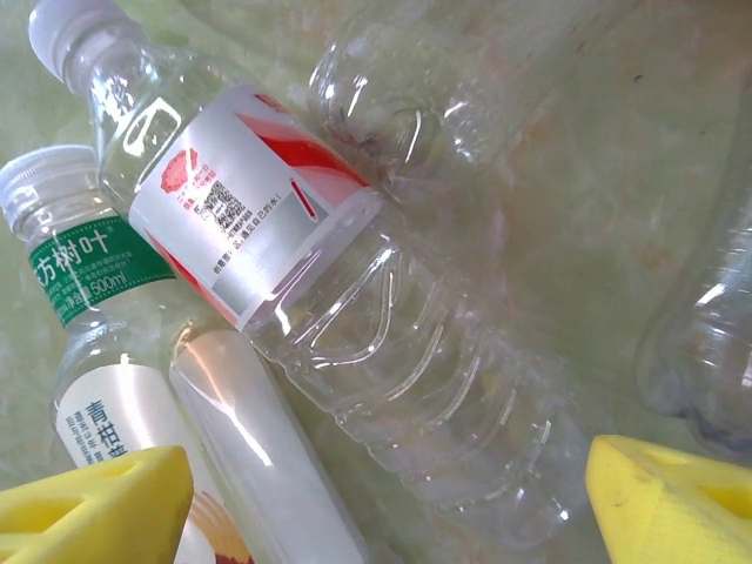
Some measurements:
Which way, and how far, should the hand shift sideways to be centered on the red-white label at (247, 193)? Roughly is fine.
left 4 centimetres

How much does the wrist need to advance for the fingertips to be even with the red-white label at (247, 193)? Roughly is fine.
approximately 5 centimetres

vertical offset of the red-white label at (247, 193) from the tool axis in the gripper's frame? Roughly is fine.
up 4 centimetres

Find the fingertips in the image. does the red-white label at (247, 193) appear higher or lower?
higher

